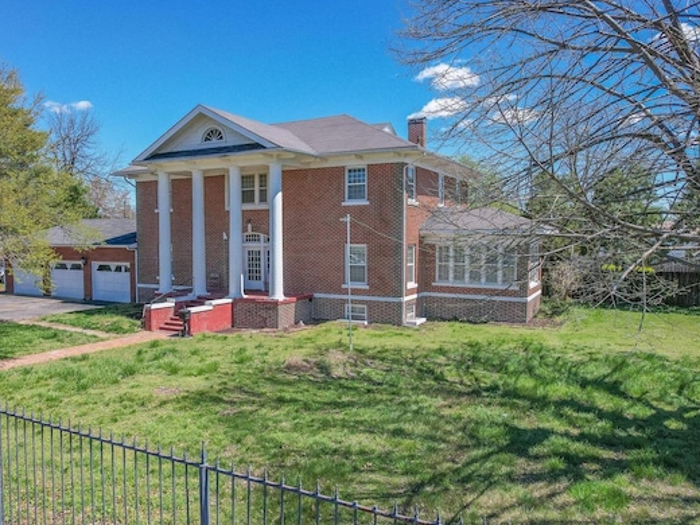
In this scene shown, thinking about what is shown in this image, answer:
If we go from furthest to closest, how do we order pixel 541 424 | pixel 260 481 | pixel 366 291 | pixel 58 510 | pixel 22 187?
pixel 366 291, pixel 22 187, pixel 541 424, pixel 58 510, pixel 260 481

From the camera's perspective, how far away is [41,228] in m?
14.4

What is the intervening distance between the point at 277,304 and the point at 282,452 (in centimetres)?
1217

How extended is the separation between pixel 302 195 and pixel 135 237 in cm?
1146

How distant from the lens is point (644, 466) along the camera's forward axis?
685 centimetres

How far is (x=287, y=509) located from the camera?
579 centimetres

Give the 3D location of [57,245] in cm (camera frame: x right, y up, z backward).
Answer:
(-1629, 94, -2912)

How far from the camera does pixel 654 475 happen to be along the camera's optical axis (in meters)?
6.63

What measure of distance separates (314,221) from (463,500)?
15779 mm

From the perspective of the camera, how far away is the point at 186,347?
15.1 meters

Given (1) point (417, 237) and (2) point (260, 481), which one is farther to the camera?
(1) point (417, 237)

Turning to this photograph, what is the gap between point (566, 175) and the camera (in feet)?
22.3

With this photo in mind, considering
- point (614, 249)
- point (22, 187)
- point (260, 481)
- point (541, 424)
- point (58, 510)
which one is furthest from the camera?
point (22, 187)

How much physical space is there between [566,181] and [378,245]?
43.6 feet

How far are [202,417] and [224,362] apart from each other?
4.34 meters

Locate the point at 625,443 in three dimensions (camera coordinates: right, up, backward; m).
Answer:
(3.77, -2.49, -7.66)

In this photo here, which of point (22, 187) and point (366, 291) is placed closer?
point (22, 187)

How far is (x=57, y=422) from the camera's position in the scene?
8185mm

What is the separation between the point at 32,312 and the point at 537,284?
2196cm

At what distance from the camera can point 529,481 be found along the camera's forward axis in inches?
252

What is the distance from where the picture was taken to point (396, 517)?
10.2 ft

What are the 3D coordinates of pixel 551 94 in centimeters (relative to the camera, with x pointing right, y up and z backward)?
(256, 214, -706)

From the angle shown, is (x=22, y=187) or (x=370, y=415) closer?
(x=370, y=415)
